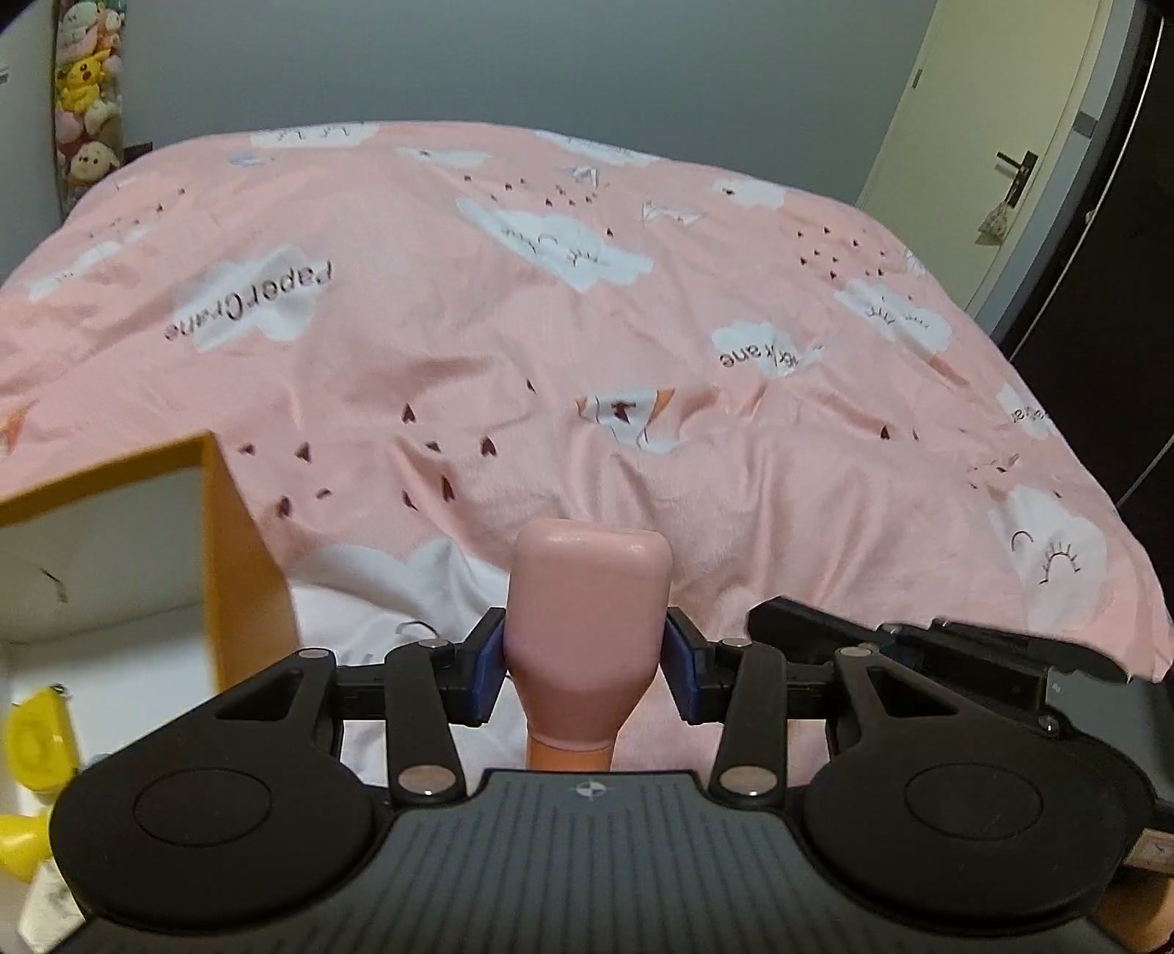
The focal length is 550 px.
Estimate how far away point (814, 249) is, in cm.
79.3
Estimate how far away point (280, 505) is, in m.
0.246
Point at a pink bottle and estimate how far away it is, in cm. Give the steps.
Location: (588, 591)
Edges: (505, 639), (658, 659)
Span in the image = sqrt((658 - 505)**2 + (659 - 639)**2) = 154 px
Real span ~ 3.6 cm
Distance from the camera = focal length * real span / span in the image = 550 * 3.6 / 154 = 12.9 cm
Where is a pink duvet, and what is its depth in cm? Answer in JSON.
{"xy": [430, 339], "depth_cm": 38.7}
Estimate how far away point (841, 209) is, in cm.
87.1
